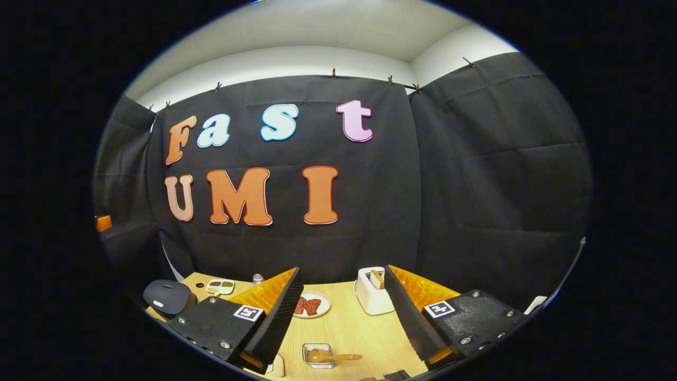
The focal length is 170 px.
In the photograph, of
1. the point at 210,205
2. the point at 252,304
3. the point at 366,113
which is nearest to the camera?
the point at 252,304

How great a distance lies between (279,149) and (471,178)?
943 millimetres

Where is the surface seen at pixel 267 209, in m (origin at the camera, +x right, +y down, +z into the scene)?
(-0.356, 0.088, 0.784)

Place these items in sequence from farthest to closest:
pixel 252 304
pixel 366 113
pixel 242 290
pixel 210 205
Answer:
pixel 366 113 → pixel 210 205 → pixel 242 290 → pixel 252 304

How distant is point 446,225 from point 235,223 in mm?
1091

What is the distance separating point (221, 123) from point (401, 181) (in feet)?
3.597

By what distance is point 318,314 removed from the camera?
0.511 m

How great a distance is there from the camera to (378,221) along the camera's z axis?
89.5cm

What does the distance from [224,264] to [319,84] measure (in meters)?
1.336

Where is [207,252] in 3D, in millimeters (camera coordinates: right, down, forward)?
(-792, 393, 725)

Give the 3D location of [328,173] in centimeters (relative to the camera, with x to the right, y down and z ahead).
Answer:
(-5.8, -11.8, 83.5)

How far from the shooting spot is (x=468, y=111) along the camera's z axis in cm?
56.4

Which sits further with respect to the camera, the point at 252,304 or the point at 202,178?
the point at 202,178

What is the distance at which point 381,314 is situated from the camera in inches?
19.45

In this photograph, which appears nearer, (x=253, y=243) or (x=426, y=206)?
(x=253, y=243)

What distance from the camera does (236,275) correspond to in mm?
761

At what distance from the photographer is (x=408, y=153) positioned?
0.906 m

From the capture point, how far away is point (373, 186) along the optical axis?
882 mm

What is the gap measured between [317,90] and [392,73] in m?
0.644

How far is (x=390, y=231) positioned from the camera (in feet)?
2.982

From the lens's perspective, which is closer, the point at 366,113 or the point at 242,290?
the point at 242,290

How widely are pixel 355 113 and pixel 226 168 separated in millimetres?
770

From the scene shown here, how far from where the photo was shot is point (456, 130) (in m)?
0.665
